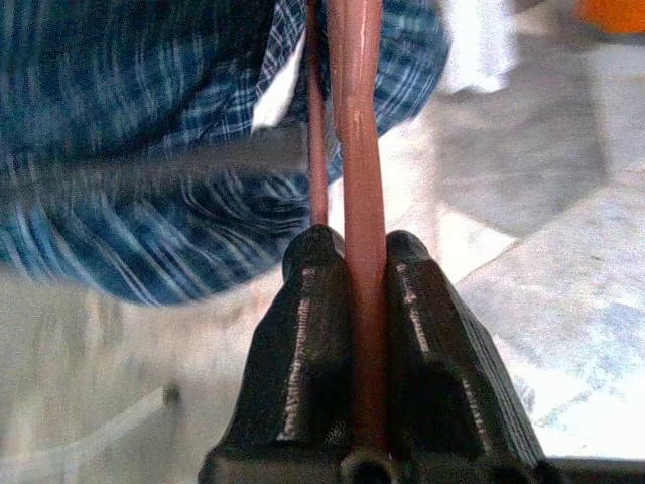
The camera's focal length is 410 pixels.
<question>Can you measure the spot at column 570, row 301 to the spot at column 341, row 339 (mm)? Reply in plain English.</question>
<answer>The distance separating the spot at column 570, row 301 and the spot at column 341, row 339 is roughly 705 mm.</answer>
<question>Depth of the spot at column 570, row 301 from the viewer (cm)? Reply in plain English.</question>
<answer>The spot at column 570, row 301 sits 64.4 cm from the camera.</answer>
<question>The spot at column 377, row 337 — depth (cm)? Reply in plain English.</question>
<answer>Looking through the camera, the spot at column 377, row 337 is about 7.1 cm away.</answer>
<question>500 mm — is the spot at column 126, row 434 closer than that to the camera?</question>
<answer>No</answer>
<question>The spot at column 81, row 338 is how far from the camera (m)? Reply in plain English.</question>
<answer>The distance between the lens and the spot at column 81, row 338 is 0.996 m.</answer>
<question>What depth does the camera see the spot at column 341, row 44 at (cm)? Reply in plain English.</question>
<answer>The z-distance from the camera to the spot at column 341, row 44 is 8.7 cm.</answer>
